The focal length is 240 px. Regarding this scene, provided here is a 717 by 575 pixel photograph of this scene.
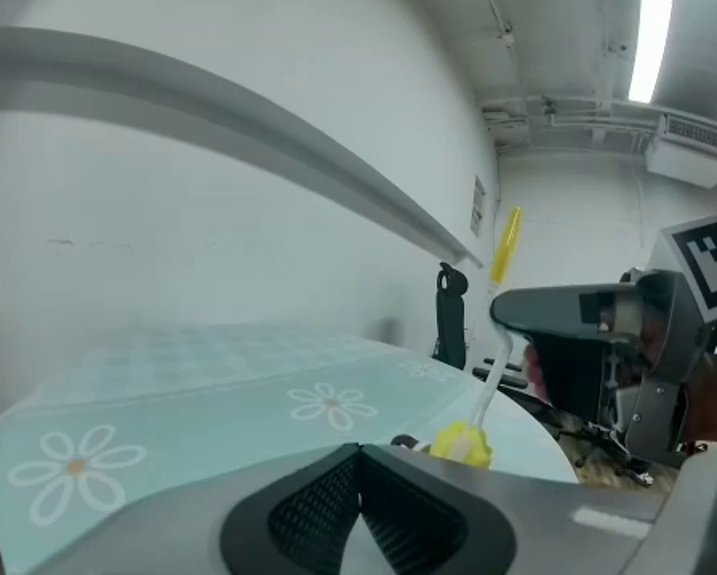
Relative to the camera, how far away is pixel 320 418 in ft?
1.127

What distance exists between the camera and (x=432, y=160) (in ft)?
4.976

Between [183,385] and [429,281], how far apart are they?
1.969m

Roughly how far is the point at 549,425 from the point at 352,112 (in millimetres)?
2923

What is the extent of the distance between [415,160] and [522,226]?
2.136m

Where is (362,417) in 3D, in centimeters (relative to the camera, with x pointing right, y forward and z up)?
(0.6, 36.9, -21.8)

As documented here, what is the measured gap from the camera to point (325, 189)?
1102mm

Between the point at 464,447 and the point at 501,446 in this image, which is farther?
the point at 501,446

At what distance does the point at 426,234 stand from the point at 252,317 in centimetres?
149.7

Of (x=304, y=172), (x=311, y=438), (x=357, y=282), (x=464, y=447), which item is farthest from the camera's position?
(x=357, y=282)

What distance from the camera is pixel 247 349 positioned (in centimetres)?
59.3

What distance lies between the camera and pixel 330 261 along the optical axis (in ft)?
3.872

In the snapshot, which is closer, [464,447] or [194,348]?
[464,447]

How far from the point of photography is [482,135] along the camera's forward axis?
2342mm

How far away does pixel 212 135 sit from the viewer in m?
0.697

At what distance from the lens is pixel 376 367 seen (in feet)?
2.106

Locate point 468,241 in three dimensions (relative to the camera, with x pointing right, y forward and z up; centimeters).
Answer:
(105.7, 224.6, 47.2)

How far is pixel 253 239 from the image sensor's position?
2.861 feet

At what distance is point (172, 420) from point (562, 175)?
379.8 cm

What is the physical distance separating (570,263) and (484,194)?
50.01 inches

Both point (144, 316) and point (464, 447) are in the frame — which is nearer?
point (464, 447)

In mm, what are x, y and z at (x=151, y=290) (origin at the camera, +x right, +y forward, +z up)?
(-638, 618, 12)

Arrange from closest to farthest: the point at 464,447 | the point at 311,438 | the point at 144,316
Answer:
the point at 464,447 → the point at 311,438 → the point at 144,316
